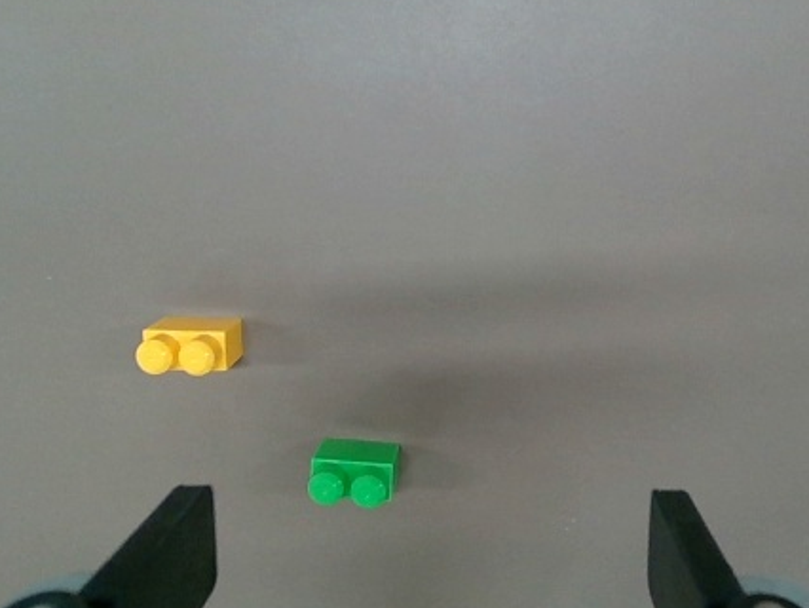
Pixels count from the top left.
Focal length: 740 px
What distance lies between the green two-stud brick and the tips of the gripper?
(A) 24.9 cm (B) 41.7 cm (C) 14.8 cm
(B)
